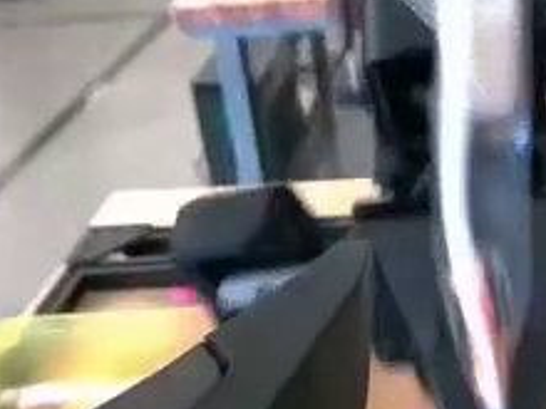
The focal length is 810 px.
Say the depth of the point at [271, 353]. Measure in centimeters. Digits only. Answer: 7.7
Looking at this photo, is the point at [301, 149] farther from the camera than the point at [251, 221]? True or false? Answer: true
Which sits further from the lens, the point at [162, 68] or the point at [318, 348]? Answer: point at [162, 68]
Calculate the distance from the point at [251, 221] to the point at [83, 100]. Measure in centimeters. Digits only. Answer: 365.8
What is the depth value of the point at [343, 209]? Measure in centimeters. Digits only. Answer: 78.5
